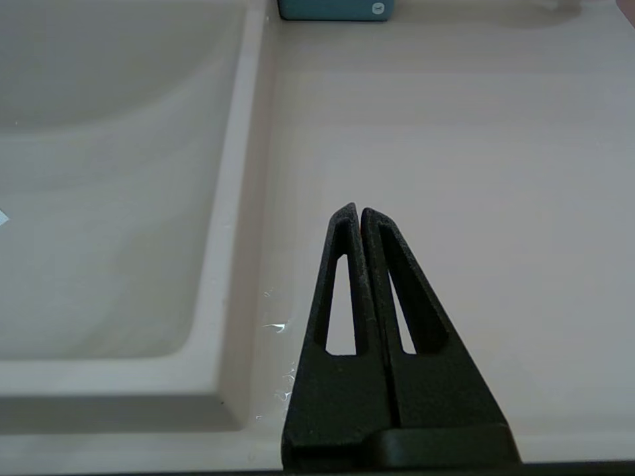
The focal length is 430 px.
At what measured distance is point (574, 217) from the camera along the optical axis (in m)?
0.303

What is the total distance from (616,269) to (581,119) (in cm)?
15.1

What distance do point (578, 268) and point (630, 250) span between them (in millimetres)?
43

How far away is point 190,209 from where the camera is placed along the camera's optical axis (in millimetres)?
327

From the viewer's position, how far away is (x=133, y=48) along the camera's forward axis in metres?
0.385

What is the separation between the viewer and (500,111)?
366 mm

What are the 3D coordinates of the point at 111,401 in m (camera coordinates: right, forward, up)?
(-0.092, 0.191, -0.073)

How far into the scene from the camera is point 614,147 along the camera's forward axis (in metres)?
0.340

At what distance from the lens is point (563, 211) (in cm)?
30.7

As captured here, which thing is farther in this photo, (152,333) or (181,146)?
(181,146)

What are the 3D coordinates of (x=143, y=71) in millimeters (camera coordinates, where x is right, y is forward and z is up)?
(-161, 397, 154)

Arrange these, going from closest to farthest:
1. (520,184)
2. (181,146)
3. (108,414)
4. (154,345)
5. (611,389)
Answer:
(108,414) → (611,389) → (154,345) → (520,184) → (181,146)

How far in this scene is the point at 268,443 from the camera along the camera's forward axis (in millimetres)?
229

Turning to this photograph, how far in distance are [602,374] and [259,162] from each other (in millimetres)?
257

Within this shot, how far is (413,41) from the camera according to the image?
42.3 centimetres

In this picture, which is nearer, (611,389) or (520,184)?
(611,389)

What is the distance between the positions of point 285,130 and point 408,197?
0.389ft
